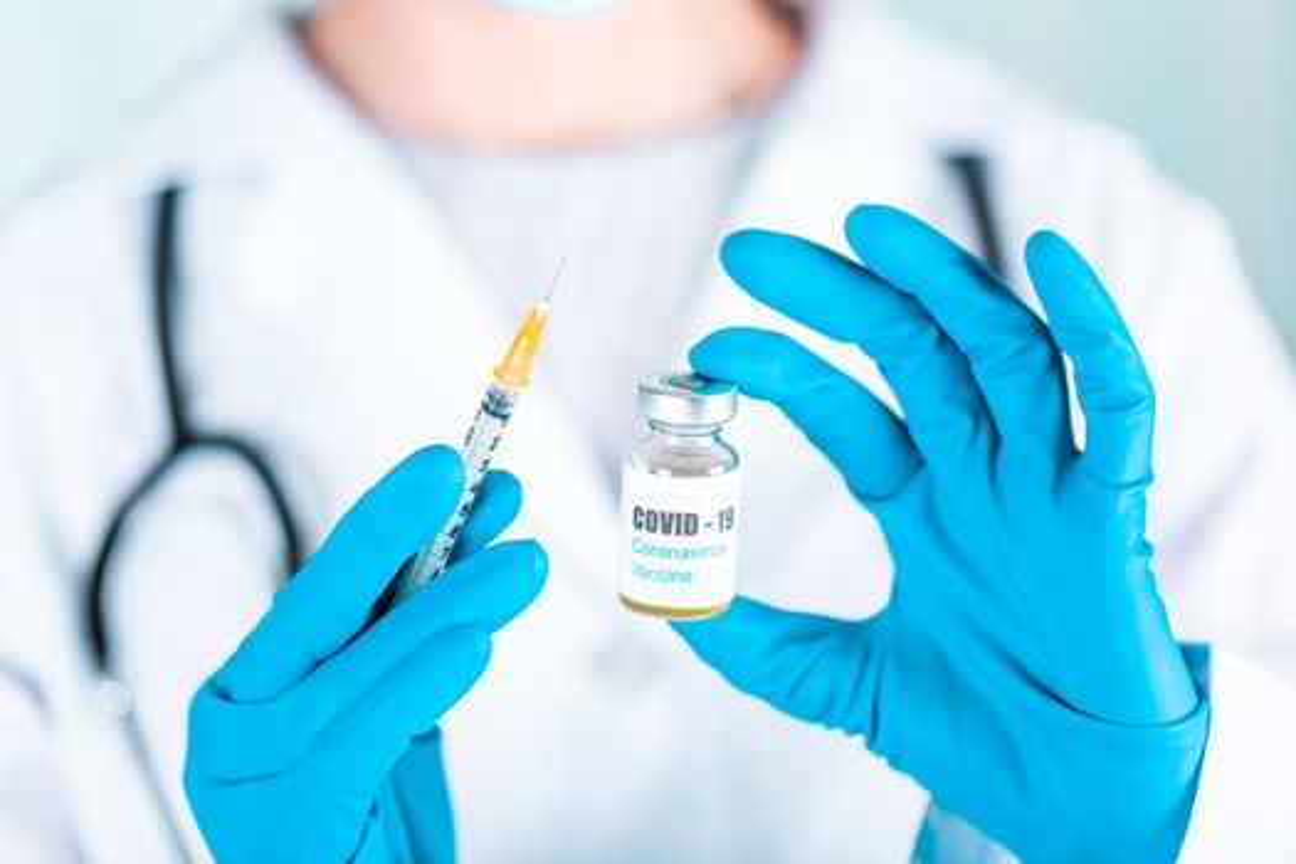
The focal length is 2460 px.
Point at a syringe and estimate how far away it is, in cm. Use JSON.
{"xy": [482, 443], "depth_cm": 52.3}
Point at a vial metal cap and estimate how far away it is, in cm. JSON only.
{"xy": [687, 401], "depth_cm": 50.5}
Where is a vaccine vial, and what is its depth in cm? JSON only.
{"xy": [680, 499], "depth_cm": 51.3}
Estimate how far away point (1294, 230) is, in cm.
78.4
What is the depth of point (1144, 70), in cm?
76.4
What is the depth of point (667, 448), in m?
0.528
